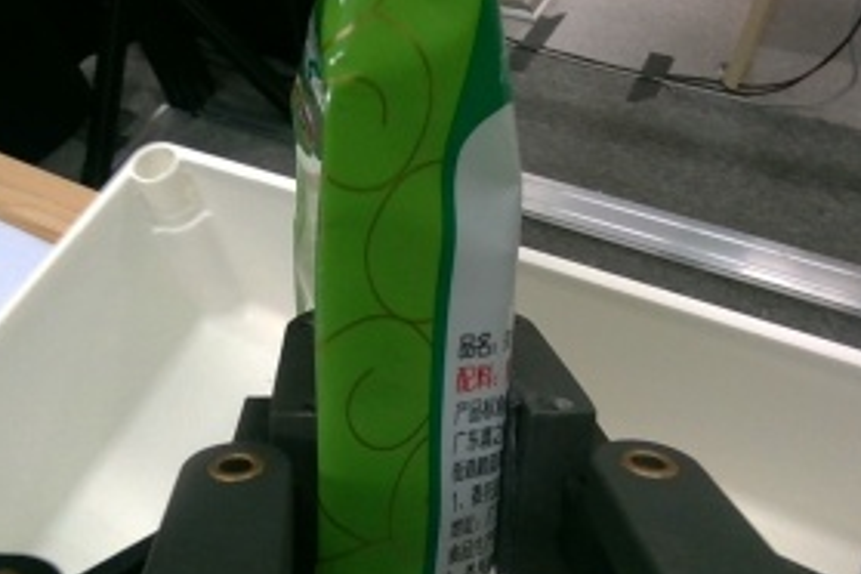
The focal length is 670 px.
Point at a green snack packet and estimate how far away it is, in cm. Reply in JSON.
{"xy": [408, 251], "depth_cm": 6.9}
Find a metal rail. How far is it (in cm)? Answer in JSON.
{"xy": [779, 263], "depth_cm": 102.2}
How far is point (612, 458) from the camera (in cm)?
7.5
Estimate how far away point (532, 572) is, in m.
0.083
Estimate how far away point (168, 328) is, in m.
0.276
